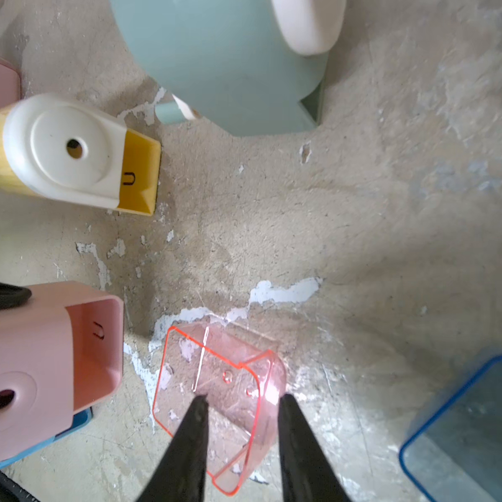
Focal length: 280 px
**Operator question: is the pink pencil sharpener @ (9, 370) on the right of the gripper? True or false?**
False.

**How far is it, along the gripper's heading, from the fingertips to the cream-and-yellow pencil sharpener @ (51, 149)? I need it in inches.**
2.8in.

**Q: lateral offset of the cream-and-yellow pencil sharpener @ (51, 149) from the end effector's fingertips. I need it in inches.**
Left 3.4in.

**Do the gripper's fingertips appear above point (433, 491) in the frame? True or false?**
True.

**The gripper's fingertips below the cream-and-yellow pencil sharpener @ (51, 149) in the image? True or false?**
True.

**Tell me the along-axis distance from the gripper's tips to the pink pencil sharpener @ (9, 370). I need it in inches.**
0.6in.

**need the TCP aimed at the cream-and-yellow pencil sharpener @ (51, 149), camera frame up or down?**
Up.

